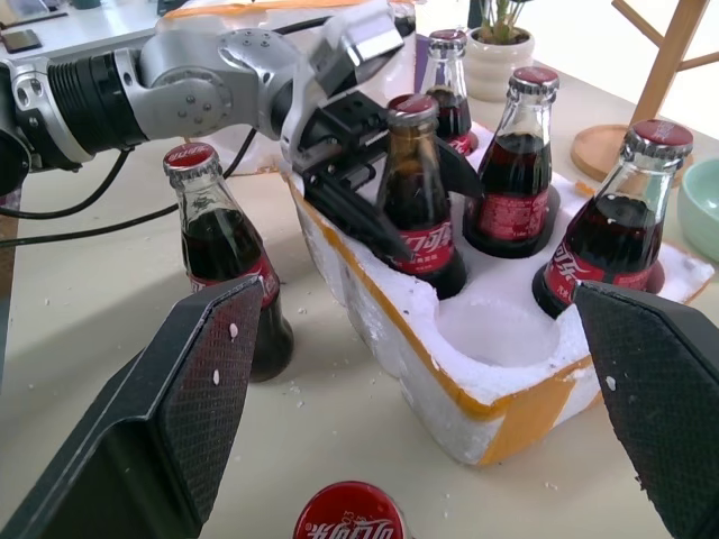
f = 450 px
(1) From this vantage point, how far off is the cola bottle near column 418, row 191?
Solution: About 25.0cm
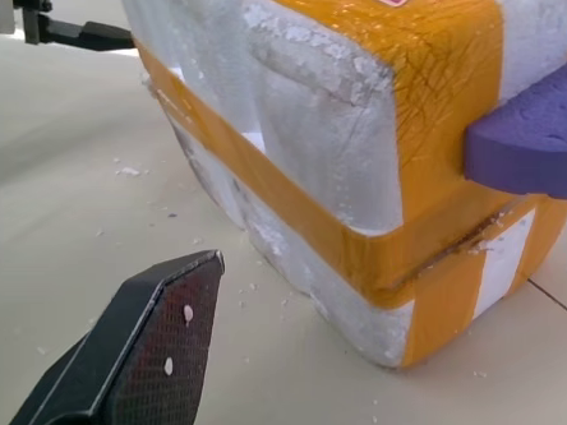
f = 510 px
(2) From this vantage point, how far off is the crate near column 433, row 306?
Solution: About 23.7cm
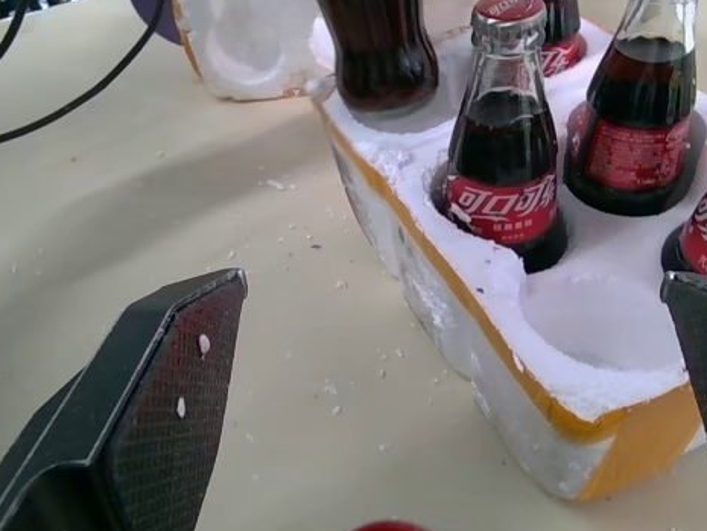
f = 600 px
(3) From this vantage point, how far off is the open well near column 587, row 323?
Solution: About 25.1cm
